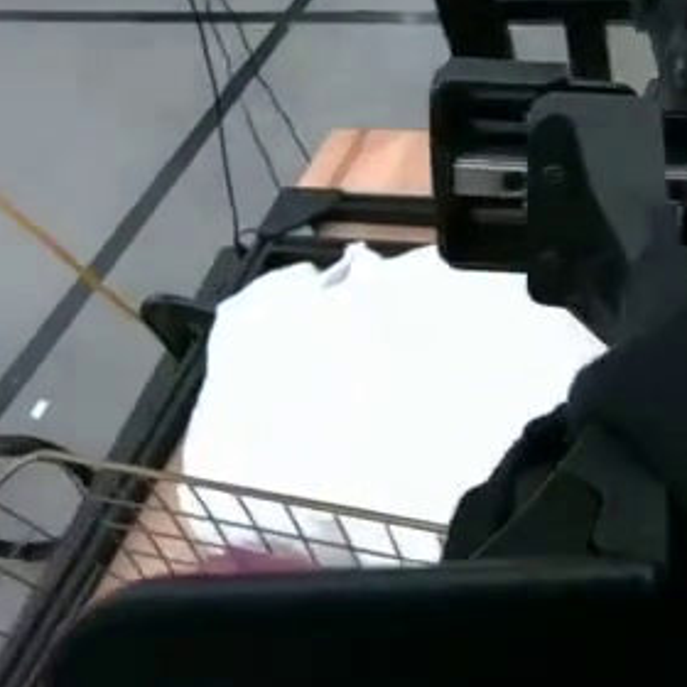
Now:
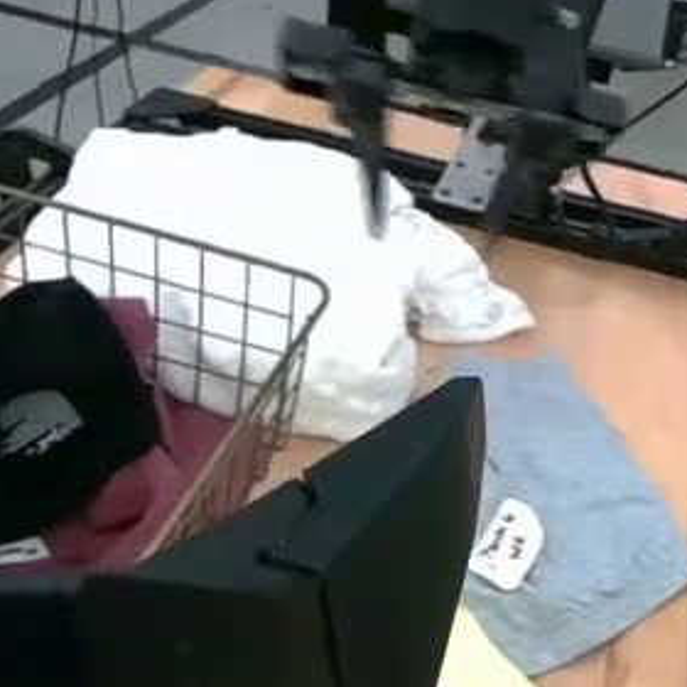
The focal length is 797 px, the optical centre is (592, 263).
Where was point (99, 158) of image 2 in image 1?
[231, 343]
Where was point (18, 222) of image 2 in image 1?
[184, 407]
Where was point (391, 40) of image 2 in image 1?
[517, 33]
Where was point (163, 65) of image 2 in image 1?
[322, 35]
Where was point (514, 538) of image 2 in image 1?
out of view
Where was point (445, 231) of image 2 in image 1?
hidden
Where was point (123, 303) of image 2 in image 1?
[279, 564]
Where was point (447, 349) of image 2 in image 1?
hidden
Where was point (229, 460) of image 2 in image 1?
out of view
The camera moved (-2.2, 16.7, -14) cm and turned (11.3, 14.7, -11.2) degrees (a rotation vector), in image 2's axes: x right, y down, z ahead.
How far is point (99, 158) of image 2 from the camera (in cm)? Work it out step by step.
Same point in image 1: (231, 343)
Lens distortion: small
Corrected for the turn = (231, 343) rotated by (-11.3, -14.7, 11.2) degrees = (-102, 425)
Parallax in y = 425 - 158 = 267 px
Pixels from centre = 425 - 263 = 162 px
Depth = (focal length · move down - pixels from centre · move ahead) / parallax = (797 · 16.7 - 162 · (-14)) / 267 = (13309.9 - (-2268)) / 267 = 15577.9 / 267 = 58.3 cm
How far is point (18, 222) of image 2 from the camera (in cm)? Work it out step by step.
Same point in image 1: (184, 407)
Lens distortion: too large to triangulate
Estimated depth ≈ 60.1 cm
